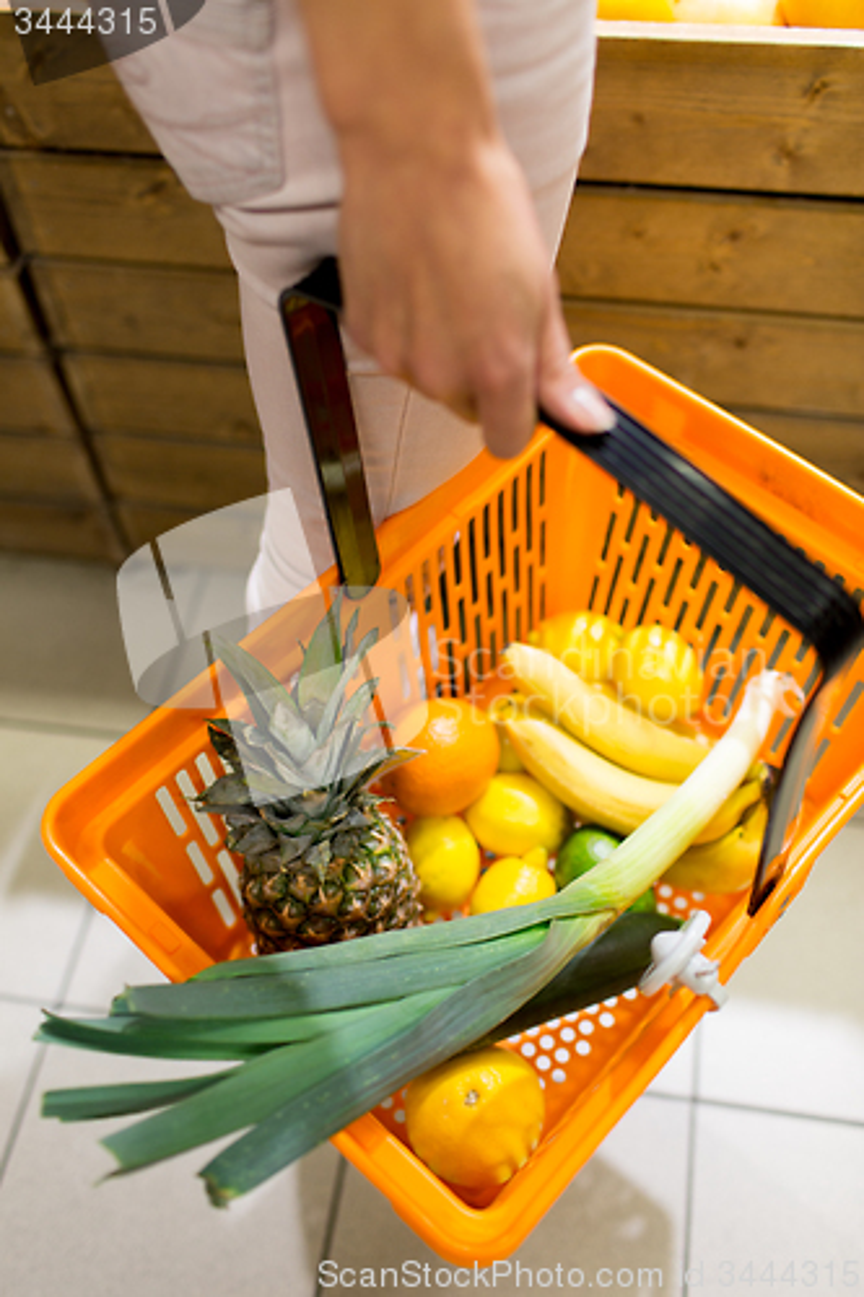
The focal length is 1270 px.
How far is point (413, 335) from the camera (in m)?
0.445
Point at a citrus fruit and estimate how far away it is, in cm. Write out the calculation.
Location: (476, 1116)
Opposite edges: (421, 1160), (530, 1067)
Size in the image = √((530 - 421)² + (1160 - 1067)²) = 143 px
Real size ≈ 7.6 cm
Distance from the camera = focal length · real size / size in the image = 1270 · 7.6 / 143 = 67.5 cm
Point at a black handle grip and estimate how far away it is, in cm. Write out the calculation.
Location: (725, 548)
Opposite edges: (330, 258), (823, 709)
Size in the image = √((823 - 330)² + (709 - 258)²) = 668 px
Real size ≈ 30.0 cm
Distance from the camera = focal length · real size / size in the image = 1270 · 30.0 / 668 = 57.0 cm
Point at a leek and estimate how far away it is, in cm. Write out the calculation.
Location: (364, 999)
Opposite edges: (105, 1140), (784, 683)
Size in the image = √((784 - 105)² + (1140 - 683)²) = 818 px
Real size ≈ 40.3 cm
Distance from the camera = focal length · real size / size in the image = 1270 · 40.3 / 818 = 62.6 cm
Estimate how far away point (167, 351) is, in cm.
107.3
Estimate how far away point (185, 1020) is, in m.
0.601
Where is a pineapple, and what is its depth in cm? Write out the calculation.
Location: (310, 800)
Opposite edges: (328, 940), (333, 605)
Size in the image = √((333 - 328)² + (940 - 605)²) = 335 px
Real size ≈ 18.1 cm
Distance from the camera = focal length · real size / size in the image = 1270 · 18.1 / 335 = 68.6 cm
